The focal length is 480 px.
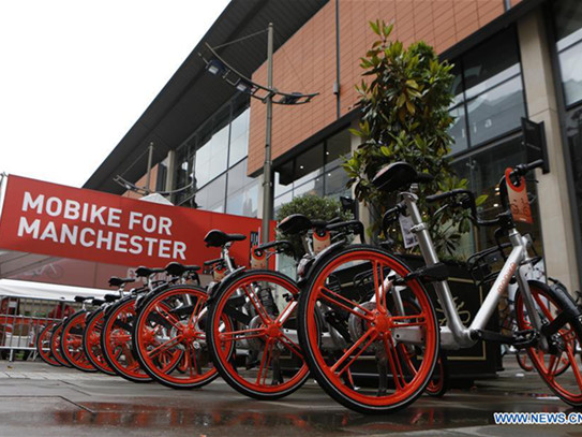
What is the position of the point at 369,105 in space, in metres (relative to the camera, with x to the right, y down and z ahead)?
(0.90, -1.29, 5.48)

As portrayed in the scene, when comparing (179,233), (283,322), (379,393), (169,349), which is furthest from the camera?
(179,233)

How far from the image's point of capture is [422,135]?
517 centimetres

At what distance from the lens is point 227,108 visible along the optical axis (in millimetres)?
25600

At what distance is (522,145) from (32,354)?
43.9ft

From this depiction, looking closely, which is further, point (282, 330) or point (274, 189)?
point (274, 189)

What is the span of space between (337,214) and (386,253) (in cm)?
1144

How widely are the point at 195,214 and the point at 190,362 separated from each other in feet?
22.3

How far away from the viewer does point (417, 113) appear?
5.13 m

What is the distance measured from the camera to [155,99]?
27.0 meters

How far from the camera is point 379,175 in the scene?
2.37 meters

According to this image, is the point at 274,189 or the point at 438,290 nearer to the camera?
the point at 438,290

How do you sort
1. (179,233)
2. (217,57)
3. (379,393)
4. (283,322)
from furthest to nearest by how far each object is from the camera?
(179,233) > (217,57) > (283,322) > (379,393)

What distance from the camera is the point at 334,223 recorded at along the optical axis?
314 centimetres

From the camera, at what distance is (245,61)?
22.4 meters

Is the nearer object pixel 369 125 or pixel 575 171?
pixel 369 125

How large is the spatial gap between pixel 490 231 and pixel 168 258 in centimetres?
681

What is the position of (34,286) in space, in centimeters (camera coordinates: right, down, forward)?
(-640, 169, 1180)

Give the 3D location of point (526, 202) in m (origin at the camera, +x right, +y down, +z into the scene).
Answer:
(1.31, -0.09, 2.65)

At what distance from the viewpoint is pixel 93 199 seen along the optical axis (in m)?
9.55

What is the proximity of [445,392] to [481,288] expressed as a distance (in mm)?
1183

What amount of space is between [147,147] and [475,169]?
25197 mm

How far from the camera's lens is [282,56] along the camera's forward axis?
2051 centimetres
